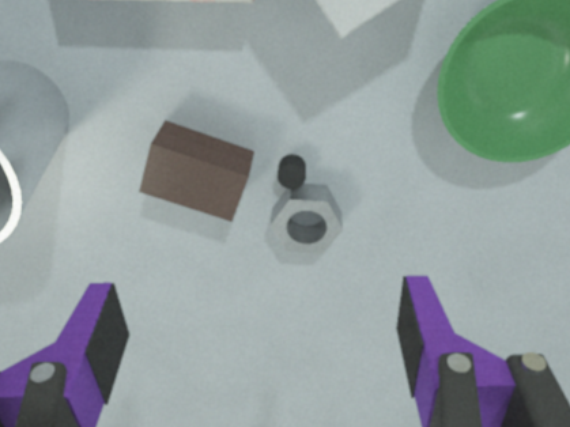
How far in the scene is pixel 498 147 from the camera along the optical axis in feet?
0.922

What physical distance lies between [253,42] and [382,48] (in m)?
0.069

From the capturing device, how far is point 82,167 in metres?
0.327

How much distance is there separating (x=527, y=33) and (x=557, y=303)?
0.654ft

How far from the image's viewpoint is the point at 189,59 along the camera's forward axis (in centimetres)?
28.6

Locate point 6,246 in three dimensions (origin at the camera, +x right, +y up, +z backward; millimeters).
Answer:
(-190, -23, -364)

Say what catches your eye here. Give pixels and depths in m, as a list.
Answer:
- bowl [531,74]: 0.277 m
- cap [291,172]: 0.305 m
- block [196,170]: 0.288 m
- nut [312,233]: 0.334 m

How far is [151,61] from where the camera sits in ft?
0.945

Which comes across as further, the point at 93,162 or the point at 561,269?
the point at 561,269

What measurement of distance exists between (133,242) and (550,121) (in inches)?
10.45

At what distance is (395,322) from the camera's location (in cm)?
38.6

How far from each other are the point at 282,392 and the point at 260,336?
0.217ft

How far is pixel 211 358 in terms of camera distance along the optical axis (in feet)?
1.363

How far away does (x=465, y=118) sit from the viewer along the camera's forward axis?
0.281m

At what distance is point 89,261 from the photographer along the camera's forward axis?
0.368 m

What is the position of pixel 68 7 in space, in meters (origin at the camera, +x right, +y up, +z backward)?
(-0.112, 0.107, -0.275)
